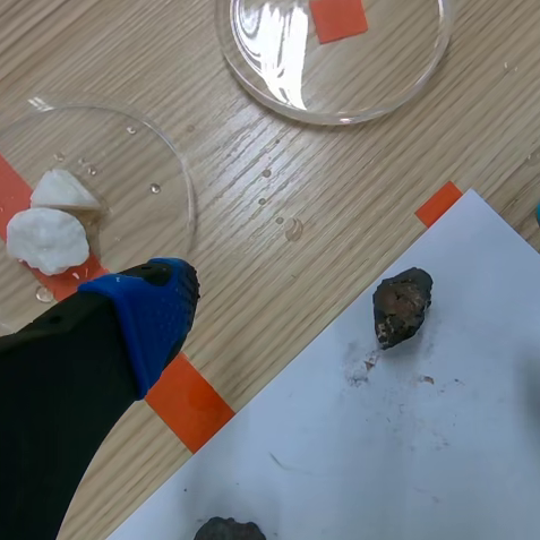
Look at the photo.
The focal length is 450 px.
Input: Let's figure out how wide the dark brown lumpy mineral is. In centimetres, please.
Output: About 2.0 centimeters, judging by the image.
